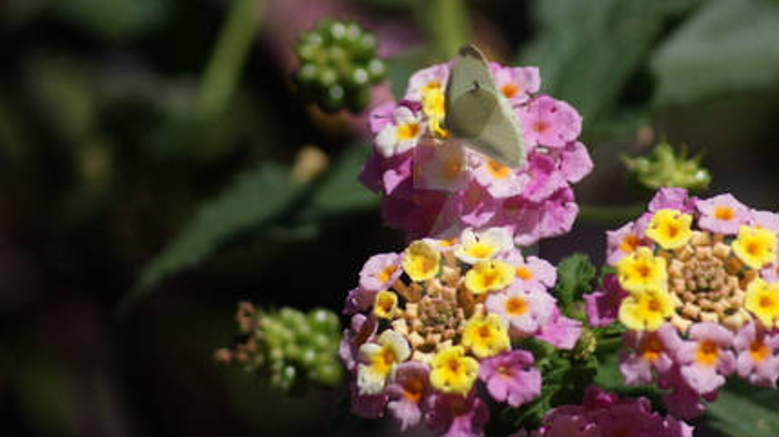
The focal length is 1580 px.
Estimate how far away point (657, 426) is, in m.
0.187
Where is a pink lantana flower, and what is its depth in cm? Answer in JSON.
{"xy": [468, 175], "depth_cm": 19.4}
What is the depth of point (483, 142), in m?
0.189
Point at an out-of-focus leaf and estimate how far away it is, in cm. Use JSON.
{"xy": [612, 19], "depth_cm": 24.7}
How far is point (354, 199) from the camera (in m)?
0.241
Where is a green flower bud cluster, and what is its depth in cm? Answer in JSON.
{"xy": [288, 346], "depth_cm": 22.0}
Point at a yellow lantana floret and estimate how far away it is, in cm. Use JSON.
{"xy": [379, 361], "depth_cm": 18.4}
